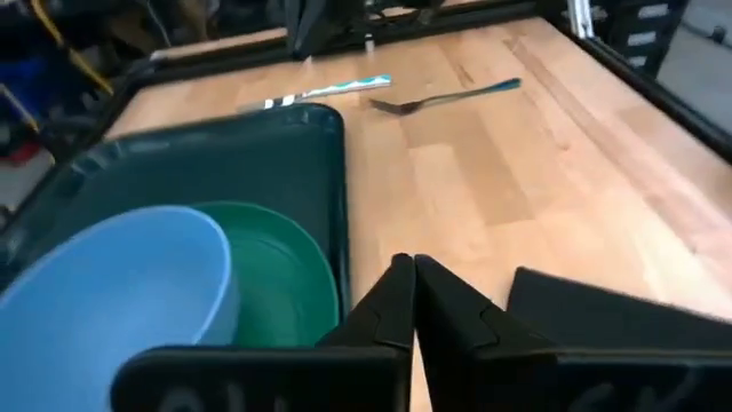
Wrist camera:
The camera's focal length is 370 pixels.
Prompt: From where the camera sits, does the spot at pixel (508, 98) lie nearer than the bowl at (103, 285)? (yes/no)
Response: No

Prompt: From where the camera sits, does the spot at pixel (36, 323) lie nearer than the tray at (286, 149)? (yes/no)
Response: Yes

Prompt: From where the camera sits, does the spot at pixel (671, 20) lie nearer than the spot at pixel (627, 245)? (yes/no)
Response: No

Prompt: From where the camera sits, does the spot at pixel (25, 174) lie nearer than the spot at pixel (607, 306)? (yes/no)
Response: No

